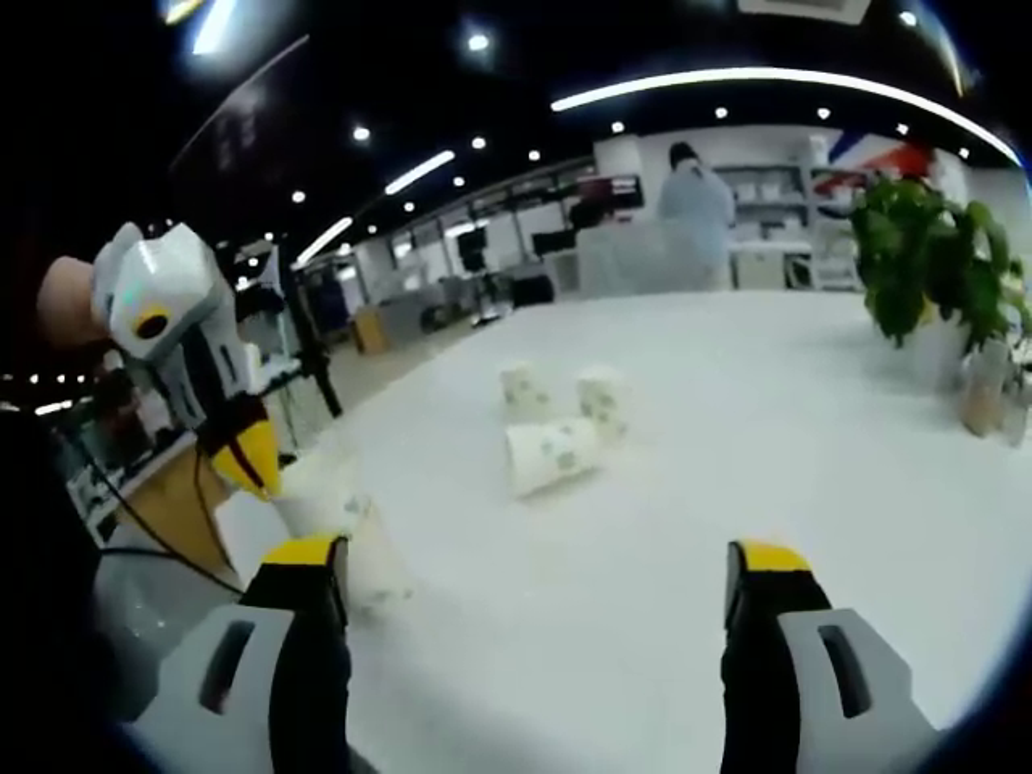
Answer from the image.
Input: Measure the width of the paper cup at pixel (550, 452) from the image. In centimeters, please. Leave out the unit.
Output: 5.5
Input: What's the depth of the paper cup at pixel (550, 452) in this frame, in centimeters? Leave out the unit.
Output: 29.7
